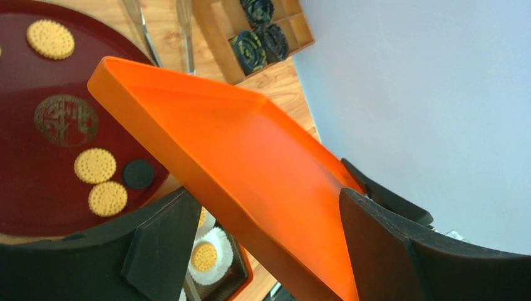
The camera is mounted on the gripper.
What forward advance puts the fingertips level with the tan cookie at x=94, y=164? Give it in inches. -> 5.4 inches
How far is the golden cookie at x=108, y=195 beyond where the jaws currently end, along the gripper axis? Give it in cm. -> 10.8 centimetres
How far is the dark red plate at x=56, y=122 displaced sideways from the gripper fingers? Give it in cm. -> left 28.3 centimetres
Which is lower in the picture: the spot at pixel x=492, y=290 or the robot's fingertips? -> the spot at pixel x=492, y=290
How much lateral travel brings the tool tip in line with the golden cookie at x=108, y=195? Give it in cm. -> left 22.7 centimetres
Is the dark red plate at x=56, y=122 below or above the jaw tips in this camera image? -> above
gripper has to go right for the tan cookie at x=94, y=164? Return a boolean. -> false
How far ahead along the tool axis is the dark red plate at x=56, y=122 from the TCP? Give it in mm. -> 168 millimetres
